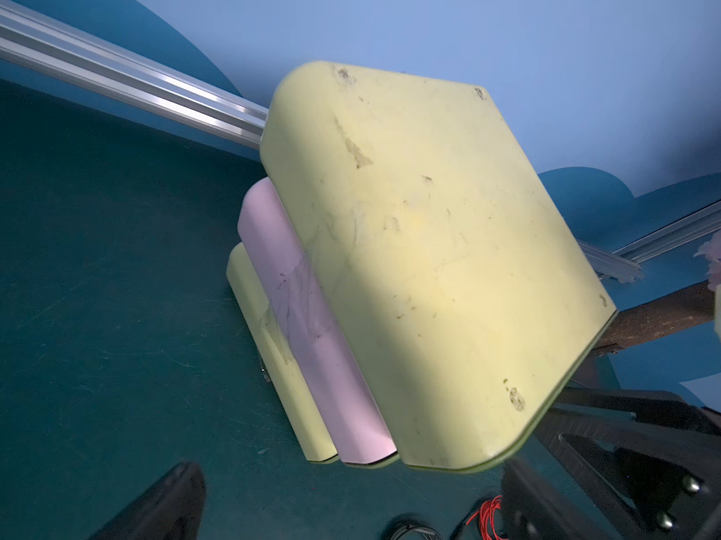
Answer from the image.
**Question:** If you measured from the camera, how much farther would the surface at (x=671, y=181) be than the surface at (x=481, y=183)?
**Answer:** 14.0 inches

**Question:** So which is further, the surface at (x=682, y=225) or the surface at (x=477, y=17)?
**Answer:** the surface at (x=682, y=225)

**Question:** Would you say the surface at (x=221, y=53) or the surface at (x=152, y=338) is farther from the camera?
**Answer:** the surface at (x=221, y=53)

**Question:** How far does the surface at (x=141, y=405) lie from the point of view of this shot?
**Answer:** 9.5 inches

